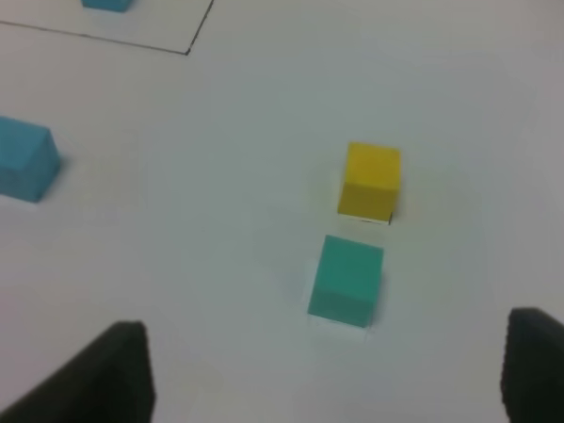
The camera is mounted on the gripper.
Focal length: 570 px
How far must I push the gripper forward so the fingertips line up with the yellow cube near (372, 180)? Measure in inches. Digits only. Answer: 11.1
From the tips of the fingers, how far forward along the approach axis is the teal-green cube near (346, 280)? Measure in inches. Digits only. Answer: 8.3
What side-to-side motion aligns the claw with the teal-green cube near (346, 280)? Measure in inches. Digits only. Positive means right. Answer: 1.0
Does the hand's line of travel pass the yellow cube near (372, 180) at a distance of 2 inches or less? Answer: nope
